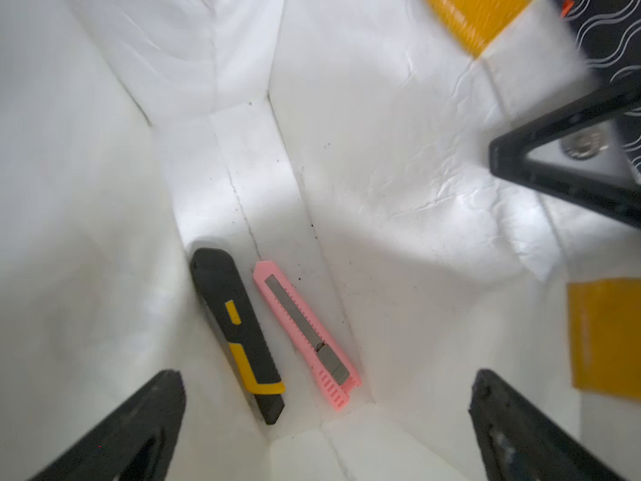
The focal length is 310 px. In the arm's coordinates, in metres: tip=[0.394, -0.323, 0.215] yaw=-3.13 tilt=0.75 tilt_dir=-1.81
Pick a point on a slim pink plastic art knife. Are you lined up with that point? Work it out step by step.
Slim pink plastic art knife: at (306, 336)
Going straight down, the gripper lands at: (281, 332)
Gap right in the image ≈ 0.023 m
Gap up in the image ≈ -0.002 m
Image right, in the arm's axes = (cos(yaw), sin(yaw)) = (cos(-3.13), sin(-3.13)) = (-1.000, -0.012)
Image up, in the arm's axes = (-sin(yaw), cos(yaw)) = (0.012, -1.000)
Move = gap right * image right + gap up * image up = 0.023 * (-1.000, -0.012) + (-0.002) * (0.012, -1.000) = (-0.023, 0.002) m
Goal = tip + move = (0.394, -0.323) + (-0.023, 0.002) = (0.371, -0.321) m
Length of the move = sqrt((-0.023)^2 + 0.002^2) = 0.023 m
Lined up (within 0.02 m)? 0.023 >= 0.02, so no
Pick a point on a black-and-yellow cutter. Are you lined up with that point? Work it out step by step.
Black-and-yellow cutter: at (237, 326)
Going straight down, the gripper lands at: (281, 332)
Gap right in the image ≈ -0.038 m
Gap up in the image ≈ 0.006 m
Image right, in the arm's axes = (cos(yaw), sin(yaw)) = (cos(-3.13), sin(-3.13)) = (-1.000, -0.012)
Image up, in the arm's axes = (-sin(yaw), cos(yaw)) = (0.012, -1.000)
Move = gap right * image right + gap up * image up = -0.038 * (-1.000, -0.012) + 0.006 * (0.012, -1.000) = (0.038, -0.006) m
Goal = tip + move = (0.394, -0.323) + (0.038, -0.006) = (0.432, -0.329) m
Length of the move = sqrt(0.038^2 + (-0.006)^2) = 0.038 m
Lined up (within 0.02 m)? 0.038 >= 0.02, so no
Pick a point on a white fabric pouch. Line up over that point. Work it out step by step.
White fabric pouch: at (370, 98)
Going straight down, the gripper lands at: (281, 332)
Gap right in the image ≈ 0.040 m
Gap up in the image ≈ 0.142 m
Image right, in the arm's axes = (cos(yaw), sin(yaw)) = (cos(-3.13), sin(-3.13)) = (-1.000, -0.012)
Image up, in the arm's axes = (-sin(yaw), cos(yaw)) = (0.012, -1.000)
Move = gap right * image right + gap up * image up = 0.040 * (-1.000, -0.012) + 0.142 * (0.012, -1.000) = (-0.038, -0.142) m
Goal = tip + move = (0.394, -0.323) + (-0.038, -0.142) = (0.356, -0.465) m
Length of the move = sqrt((-0.038)^2 + (-0.142)^2) = 0.147 m
Lined up already (within 0.02 m)? 0.147 >= 0.02, so no
